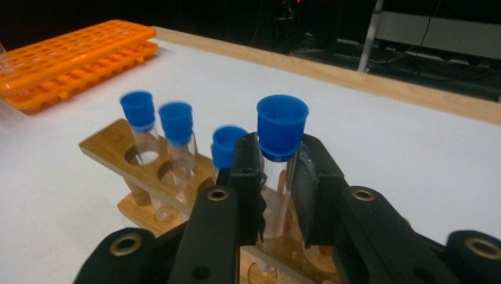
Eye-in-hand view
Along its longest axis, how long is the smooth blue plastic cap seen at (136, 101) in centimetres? 2.1 cm
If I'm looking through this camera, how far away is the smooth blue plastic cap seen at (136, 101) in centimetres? 13.8 cm
